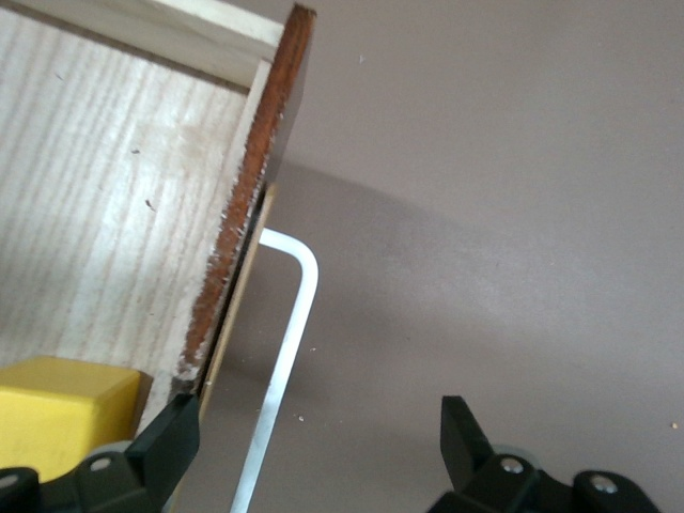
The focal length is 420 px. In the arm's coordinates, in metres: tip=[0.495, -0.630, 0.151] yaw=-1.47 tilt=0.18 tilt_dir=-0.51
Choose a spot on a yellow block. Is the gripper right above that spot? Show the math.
Yellow block: pixel (62, 406)
Going straight down, the gripper lands at: (312, 352)
Error right in the image ≈ -0.096 m
Error up in the image ≈ 0.010 m (as if seen from straight overhead; perspective puts the point's pixel below the landing spot)
Image right, in the arm's axes = (cos(yaw), sin(yaw)) = (cos(-1.47), sin(-1.47)) = (0.101, -0.995)
Image up, in the arm's axes = (-sin(yaw), cos(yaw)) = (0.995, 0.101)
Move = error right * image right + error up * image up = -0.096 * (0.101, -0.995) + 0.010 * (0.995, 0.101) = (0.000, 0.097) m
Goal = tip + move = (0.495, -0.630) + (0.000, 0.097) = (0.495, -0.533) m
Length of the move = sqrt(0.000^2 + 0.097^2) = 0.097 m
Lined up (within 0.02 m)? 0.097 >= 0.02, so no
